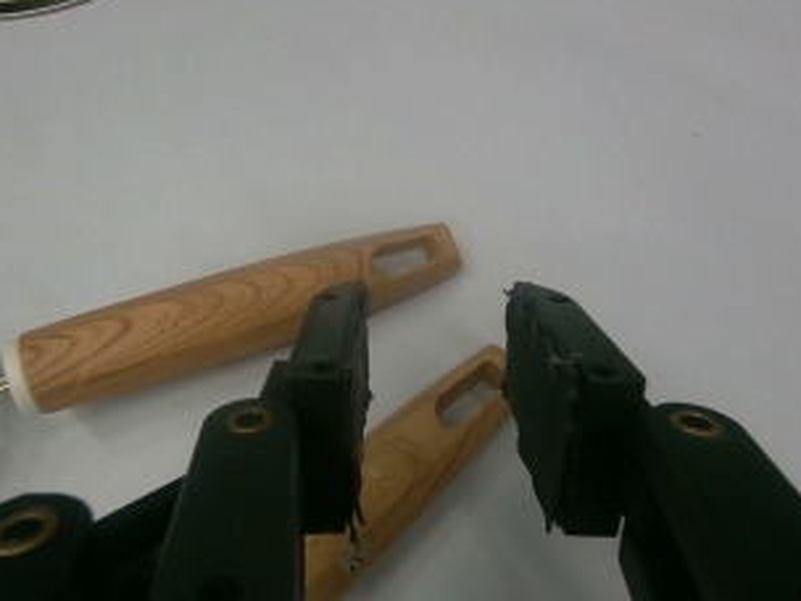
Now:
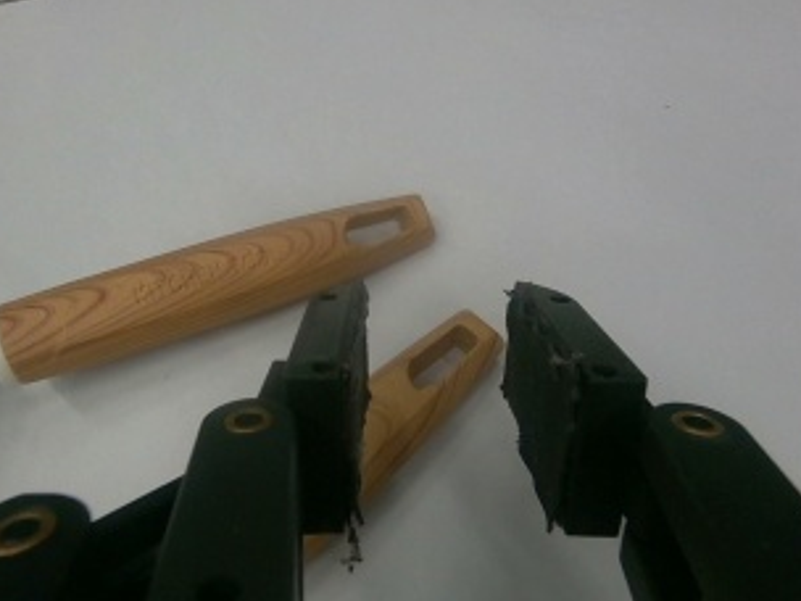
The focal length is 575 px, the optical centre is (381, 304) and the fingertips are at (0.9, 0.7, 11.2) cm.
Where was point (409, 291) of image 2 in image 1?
[435, 323]
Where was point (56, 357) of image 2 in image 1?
[80, 387]
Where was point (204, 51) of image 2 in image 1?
[226, 69]
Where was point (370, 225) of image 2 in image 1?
[394, 253]
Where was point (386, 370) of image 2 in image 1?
[412, 406]
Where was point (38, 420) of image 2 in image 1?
[58, 449]
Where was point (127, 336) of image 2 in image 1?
[152, 366]
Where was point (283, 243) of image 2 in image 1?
[309, 273]
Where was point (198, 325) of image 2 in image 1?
[222, 355]
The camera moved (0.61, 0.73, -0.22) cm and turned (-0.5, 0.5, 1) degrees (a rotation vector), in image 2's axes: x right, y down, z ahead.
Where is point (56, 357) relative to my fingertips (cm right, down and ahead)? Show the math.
In image 1: (80, 387)
Lens distortion: small
Corrected for the turn = (80, 387) rotated by (0.5, -0.5, -1) degrees = (75, 388)
Disparity in y = 388 - 357 = 31 px
Pixels from centre = 388 - 304 = 84 px
Depth = (focal length * move down - pixels from centre * move ahead) / disparity = (575 * 0.73 - 84 * (-0.22)) / 31 = (419.75 - (-18.48)) / 31 = 438.23 / 31 = 14.1 cm
Right of the camera = (x - centre x) * depth / focal length = (56 - 381) * 14.1 / 575 = -8.0 cm
Down from the camera = (y - centre y) * depth / focal length = (357 - 304) * 14.1 / 575 = 1.3 cm
From the fingertips = (right, down, depth) - fingertips = (-8.0, 1.3, 14.1) - (0.9, 0.7, 11.2) = (-8.9, 0.6, 2.9) cm
Between the fingers? no
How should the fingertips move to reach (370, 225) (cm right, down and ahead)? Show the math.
In image 1: (394, 253)
Lens distortion: small
Corrected for the turn = (394, 253) rotated by (0.5, -0.5, -1) degrees = (388, 248)
Disparity in y = 248 - 225 = 23 px
Pixels from centre = 248 - 304 = -56 px
Depth = (focal length * move down - pixels from centre * move ahead) / disparity = (575 * 0.73 - (-56) * (-0.22)) / 23 = (419.75 - 12.32) / 23 = 407.43 / 23 = 17.7 cm
Right of the camera = (x - centre x) * depth / focal length = (370 - 381) * 17.7 / 575 = -0.3 cm
Down from the camera = (y - centre y) * depth / focal length = (225 - 304) * 17.7 / 575 = -2.4 cm
From the fingertips = (right, down, depth) - fingertips = (-0.3, -2.4, 17.7) - (0.9, 0.7, 11.2) = (-1.2, -3.1, 6.5) cm
Between the fingers? no
